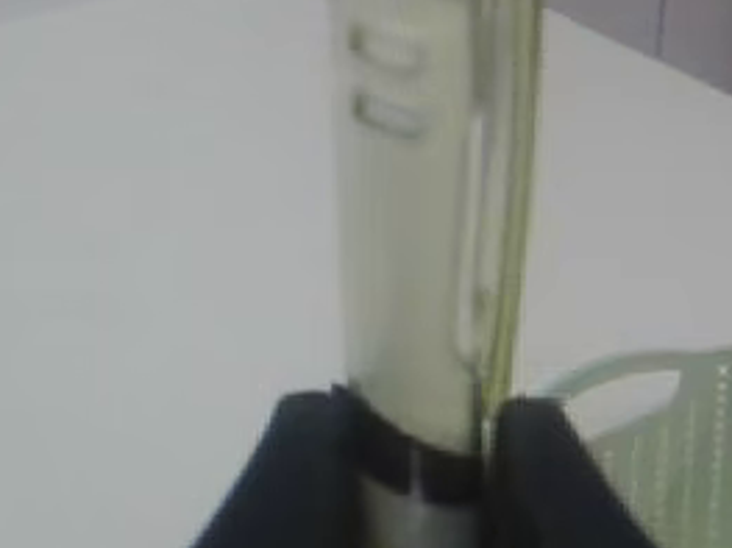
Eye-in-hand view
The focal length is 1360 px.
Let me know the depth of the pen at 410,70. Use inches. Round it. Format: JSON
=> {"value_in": 4}
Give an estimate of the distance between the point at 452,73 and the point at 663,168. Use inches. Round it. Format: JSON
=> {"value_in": 25}
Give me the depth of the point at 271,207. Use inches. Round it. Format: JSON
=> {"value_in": 27}
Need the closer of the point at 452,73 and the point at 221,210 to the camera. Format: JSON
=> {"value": "point at 452,73"}
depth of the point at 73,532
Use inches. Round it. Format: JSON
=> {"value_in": 20}
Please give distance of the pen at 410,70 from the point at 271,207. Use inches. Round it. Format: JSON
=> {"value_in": 23}
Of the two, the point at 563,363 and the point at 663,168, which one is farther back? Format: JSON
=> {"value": "point at 663,168"}
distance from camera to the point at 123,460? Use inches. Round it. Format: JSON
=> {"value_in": 21}
